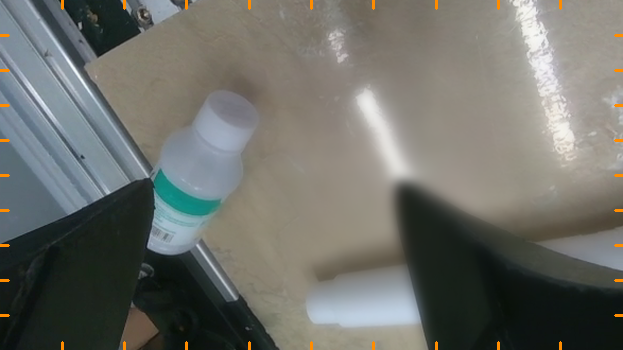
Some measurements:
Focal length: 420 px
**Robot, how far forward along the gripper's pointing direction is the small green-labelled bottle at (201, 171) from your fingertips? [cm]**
3.8 cm

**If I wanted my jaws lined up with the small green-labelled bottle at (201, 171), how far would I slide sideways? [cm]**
4.0 cm left

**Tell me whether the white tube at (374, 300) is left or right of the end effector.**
right

